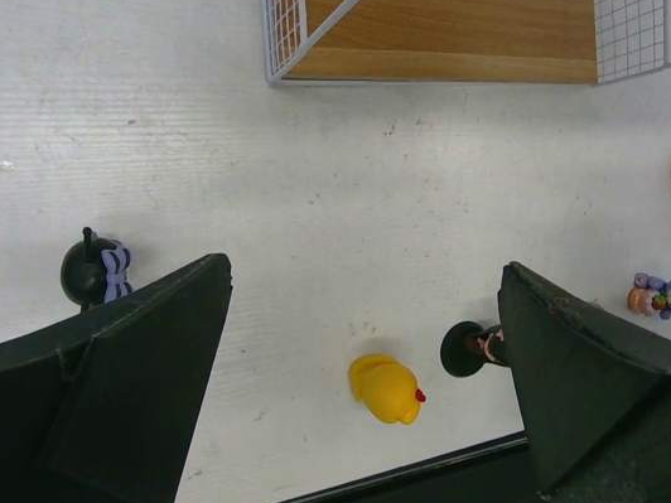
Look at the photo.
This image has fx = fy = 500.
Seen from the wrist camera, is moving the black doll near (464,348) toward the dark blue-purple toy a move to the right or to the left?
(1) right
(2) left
(2) left
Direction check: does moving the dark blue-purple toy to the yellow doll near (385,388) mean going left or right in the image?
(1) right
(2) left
(1) right
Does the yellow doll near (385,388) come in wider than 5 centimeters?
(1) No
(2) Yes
(1) No
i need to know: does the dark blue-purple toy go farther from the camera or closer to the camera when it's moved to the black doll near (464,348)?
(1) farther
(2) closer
(1) farther
